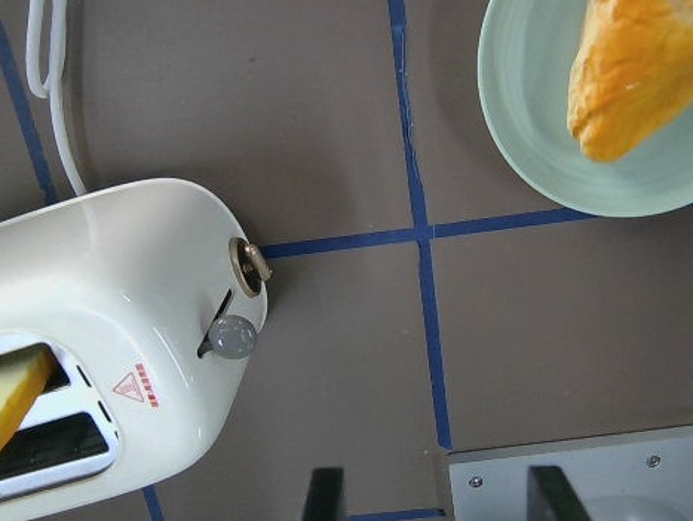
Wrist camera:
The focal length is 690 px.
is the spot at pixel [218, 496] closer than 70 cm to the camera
Yes.
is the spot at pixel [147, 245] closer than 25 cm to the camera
No.
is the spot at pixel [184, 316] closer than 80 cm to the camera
Yes.
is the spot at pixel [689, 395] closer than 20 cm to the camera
No.
